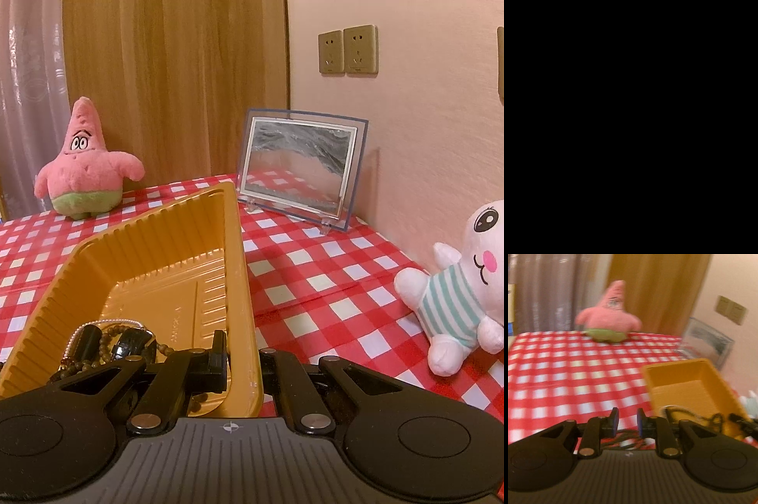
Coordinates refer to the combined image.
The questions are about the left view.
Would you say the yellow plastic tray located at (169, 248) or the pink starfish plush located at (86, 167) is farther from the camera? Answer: That's the pink starfish plush.
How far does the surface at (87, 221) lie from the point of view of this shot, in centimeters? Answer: The depth is 49.7 centimeters.
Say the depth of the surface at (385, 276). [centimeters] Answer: Roughly 33.8 centimeters.
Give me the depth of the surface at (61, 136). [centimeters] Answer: Roughly 114.7 centimeters.
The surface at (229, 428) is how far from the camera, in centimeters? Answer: 5.2 centimeters.
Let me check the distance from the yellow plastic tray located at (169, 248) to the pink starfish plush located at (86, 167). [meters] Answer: Straight line: 0.320 meters.
